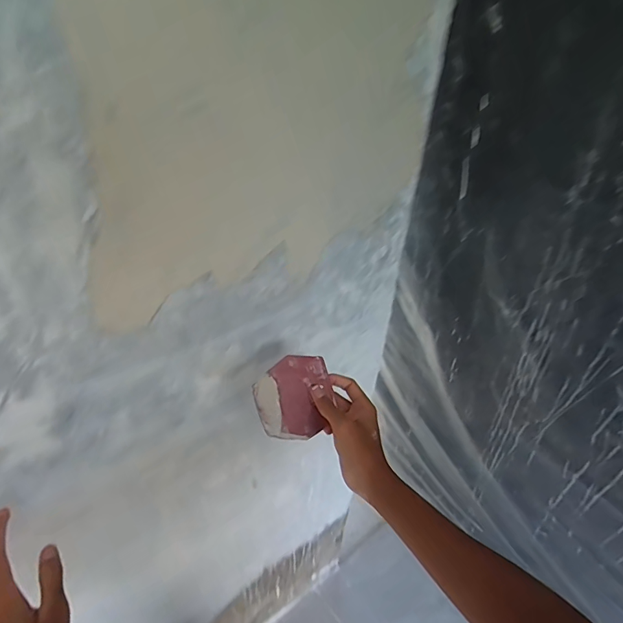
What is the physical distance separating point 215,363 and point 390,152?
13.03 inches

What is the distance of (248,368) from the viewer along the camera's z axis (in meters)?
0.556

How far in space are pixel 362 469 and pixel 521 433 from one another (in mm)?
528

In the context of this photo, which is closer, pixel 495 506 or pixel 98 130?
pixel 98 130

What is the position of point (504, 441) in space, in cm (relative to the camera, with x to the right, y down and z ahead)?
(40.9, 27.6, 88.8)

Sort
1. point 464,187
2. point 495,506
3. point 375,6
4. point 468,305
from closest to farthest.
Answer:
point 375,6 < point 464,187 < point 468,305 < point 495,506

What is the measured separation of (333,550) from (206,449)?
2.725ft

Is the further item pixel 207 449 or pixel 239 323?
pixel 207 449

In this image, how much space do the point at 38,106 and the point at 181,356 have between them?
0.869 ft

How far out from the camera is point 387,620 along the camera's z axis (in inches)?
45.84

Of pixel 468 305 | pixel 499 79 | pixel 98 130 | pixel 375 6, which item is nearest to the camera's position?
pixel 98 130

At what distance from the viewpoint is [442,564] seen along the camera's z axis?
1.355ft

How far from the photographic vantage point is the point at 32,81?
278 mm

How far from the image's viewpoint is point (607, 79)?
449 millimetres

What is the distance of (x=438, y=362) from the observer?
928 mm

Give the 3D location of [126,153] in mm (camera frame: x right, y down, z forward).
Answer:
(-154, -131, 354)

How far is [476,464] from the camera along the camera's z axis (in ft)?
3.404

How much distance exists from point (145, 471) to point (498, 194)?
61.5 centimetres

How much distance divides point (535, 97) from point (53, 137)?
0.514 meters

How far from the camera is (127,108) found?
1.130 feet

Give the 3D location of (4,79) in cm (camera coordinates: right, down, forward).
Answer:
(-19.4, -14.6, 26.9)

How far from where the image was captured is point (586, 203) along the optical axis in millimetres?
518

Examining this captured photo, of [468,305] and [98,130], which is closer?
[98,130]
